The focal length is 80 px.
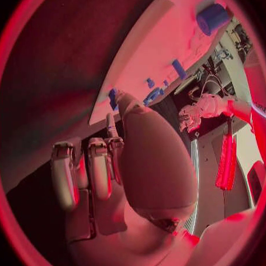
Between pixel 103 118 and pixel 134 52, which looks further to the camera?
pixel 103 118

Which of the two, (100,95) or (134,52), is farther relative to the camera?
(100,95)

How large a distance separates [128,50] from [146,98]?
0.760 ft

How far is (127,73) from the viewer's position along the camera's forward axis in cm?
10.0

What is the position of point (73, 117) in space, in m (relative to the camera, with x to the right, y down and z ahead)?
(-0.105, -0.022, 0.114)

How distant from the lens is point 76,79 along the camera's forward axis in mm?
66

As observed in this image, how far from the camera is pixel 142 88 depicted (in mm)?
184

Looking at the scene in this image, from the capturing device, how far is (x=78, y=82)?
0.069 meters

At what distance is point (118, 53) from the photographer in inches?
2.61

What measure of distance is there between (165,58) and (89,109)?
0.505 feet

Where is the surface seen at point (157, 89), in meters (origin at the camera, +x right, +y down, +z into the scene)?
(0.091, -0.127, 0.265)

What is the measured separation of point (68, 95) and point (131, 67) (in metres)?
0.086

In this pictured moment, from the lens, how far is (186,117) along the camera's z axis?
347 mm

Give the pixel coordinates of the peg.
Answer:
[113,98]

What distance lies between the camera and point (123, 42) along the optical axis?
0.060m

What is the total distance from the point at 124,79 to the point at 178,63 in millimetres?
116

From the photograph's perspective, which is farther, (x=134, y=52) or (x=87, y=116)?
(x=87, y=116)

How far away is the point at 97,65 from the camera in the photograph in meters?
0.069
